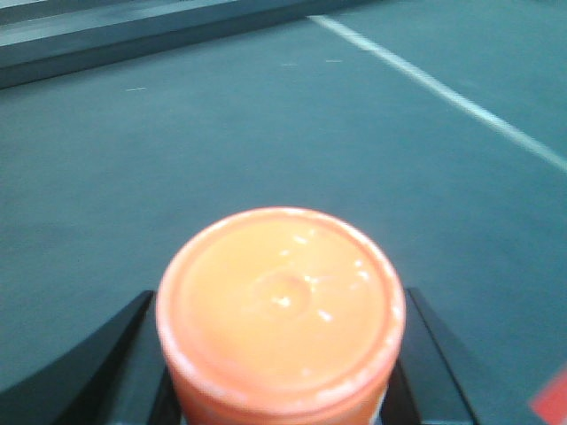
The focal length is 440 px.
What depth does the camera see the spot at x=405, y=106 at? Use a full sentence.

From where the picture was taken, the spot at x=405, y=106 is about 82.9 centimeters away.

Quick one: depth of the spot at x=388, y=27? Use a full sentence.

The camera is separated from the spot at x=388, y=27 by 106.7 centimeters.

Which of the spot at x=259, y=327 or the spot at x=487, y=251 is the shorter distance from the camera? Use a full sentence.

Comparing the spot at x=259, y=327 with the spot at x=487, y=251, the nearer to the camera is the spot at x=259, y=327.

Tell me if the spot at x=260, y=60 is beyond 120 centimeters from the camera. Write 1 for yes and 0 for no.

0

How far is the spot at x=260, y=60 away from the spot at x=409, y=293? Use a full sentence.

The Euclidean distance from the spot at x=260, y=60 to the spot at x=409, y=293 measures 87.0 centimeters.

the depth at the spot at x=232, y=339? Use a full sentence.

Measured from the camera, the spot at x=232, y=339 is 8.7 centimeters away.

